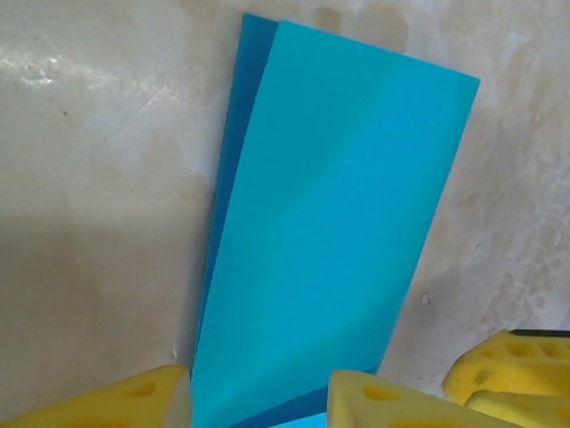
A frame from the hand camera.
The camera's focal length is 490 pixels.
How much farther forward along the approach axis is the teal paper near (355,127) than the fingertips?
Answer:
0.05 m
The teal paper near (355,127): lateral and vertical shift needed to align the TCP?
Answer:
right by 0.02 m / up by 0.04 m
